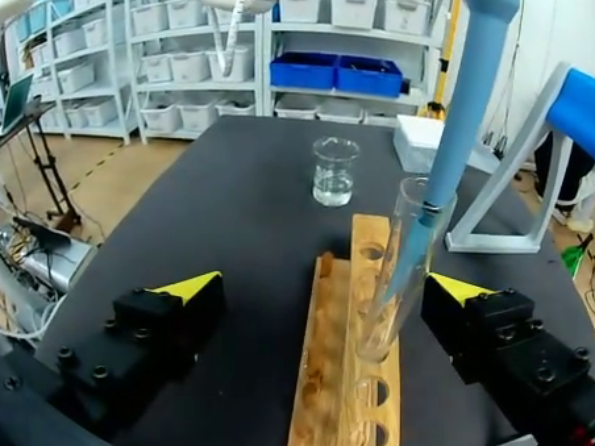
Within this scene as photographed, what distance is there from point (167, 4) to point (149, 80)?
0.671 m

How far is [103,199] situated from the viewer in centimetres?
160.5

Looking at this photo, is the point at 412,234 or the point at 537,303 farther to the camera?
the point at 537,303

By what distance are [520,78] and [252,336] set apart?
2.782 metres

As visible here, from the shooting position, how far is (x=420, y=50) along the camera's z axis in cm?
174.2

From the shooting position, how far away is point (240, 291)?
298 millimetres

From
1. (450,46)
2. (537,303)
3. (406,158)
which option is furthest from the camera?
(450,46)

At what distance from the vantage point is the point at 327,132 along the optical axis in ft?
1.972

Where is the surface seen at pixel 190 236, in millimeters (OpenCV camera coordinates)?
(-145, 21, 358)

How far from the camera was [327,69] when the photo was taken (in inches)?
59.07

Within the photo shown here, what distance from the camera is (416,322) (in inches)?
10.26

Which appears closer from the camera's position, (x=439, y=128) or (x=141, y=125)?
(x=439, y=128)

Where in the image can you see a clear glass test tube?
(398, 269)

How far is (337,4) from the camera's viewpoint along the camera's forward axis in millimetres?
1199

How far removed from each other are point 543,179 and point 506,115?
4.138 feet

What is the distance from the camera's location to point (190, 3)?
1365mm

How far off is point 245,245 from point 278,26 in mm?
1627

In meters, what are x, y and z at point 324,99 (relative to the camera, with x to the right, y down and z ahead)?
(0.194, -0.926, 1.935)
